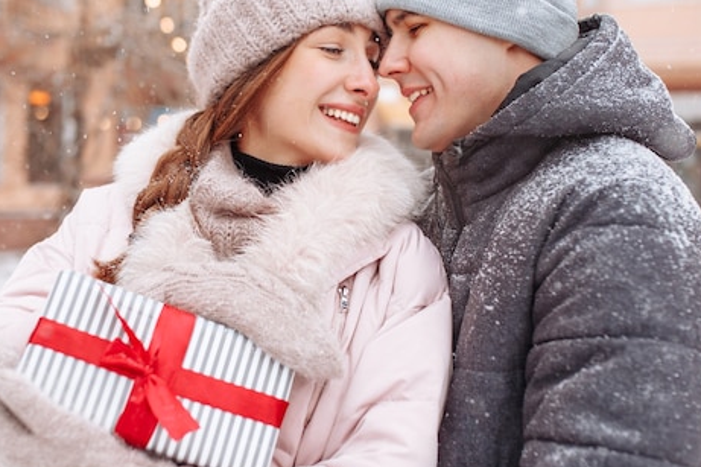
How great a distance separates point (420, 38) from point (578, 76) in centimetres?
44

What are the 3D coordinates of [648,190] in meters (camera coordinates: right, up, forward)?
(0.54, 0.08, 1.40)

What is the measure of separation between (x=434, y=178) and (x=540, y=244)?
0.70 meters

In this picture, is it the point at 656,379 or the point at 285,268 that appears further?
the point at 285,268

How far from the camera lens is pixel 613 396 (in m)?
1.26

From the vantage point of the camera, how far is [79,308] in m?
1.45

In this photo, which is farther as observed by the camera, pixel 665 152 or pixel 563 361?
pixel 665 152

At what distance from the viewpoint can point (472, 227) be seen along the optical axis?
171 cm

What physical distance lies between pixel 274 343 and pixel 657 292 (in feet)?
2.26

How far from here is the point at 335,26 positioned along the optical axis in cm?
196

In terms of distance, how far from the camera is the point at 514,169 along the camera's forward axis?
1649 mm

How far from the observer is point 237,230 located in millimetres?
1770

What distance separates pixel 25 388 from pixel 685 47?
48.3ft

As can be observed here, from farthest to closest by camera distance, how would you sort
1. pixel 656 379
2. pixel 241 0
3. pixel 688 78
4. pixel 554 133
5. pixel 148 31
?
1. pixel 688 78
2. pixel 148 31
3. pixel 241 0
4. pixel 554 133
5. pixel 656 379

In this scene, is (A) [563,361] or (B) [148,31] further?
(B) [148,31]

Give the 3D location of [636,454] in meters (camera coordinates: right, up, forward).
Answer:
(0.46, -0.36, 1.25)

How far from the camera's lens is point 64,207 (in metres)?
5.93

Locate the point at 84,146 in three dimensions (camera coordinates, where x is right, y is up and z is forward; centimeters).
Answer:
(-214, 70, 599)

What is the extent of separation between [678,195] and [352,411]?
2.47 ft

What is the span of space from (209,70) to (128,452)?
3.65 ft

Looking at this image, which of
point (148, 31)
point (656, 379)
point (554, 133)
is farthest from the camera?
point (148, 31)

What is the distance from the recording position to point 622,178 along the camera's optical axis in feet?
4.66

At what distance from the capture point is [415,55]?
71.8 inches
